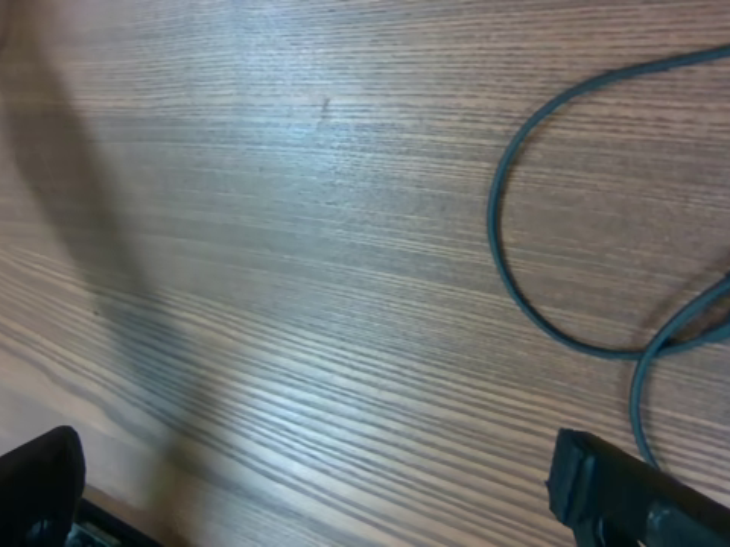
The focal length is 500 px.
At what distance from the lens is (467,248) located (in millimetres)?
257

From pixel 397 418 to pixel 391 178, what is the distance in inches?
5.43

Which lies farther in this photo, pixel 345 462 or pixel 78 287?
pixel 78 287

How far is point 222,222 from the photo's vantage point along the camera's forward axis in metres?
0.32

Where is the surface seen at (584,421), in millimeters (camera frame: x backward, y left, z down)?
(-249, -107, 72)

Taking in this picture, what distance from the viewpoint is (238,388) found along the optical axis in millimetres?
339

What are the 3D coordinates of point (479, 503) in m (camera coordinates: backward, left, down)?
(-0.279, -0.063, 0.128)

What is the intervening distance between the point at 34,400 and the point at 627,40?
1.777 feet

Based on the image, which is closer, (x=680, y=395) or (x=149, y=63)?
(x=680, y=395)

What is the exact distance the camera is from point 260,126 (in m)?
0.29

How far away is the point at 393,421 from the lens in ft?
0.96

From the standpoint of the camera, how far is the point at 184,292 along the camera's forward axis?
0.34 metres

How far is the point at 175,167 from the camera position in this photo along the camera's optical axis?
1.075 feet

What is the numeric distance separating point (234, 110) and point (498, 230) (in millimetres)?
174

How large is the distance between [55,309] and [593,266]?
1.373ft

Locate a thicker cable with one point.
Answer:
(507,275)

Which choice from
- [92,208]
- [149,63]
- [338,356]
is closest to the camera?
[338,356]

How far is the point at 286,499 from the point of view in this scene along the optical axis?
338mm
